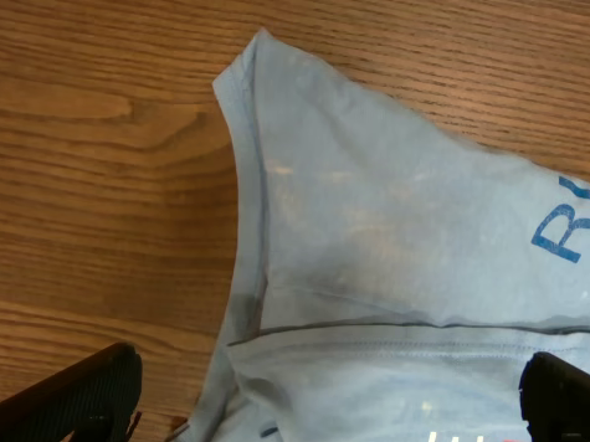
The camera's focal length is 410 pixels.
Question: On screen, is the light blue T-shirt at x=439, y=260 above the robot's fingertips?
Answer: Yes

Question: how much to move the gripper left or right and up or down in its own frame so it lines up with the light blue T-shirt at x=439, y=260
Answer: Right: 0.056 m; down: 0.039 m

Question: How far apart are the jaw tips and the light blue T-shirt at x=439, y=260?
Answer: Approx. 0.133 m

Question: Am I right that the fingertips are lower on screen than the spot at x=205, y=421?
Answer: No

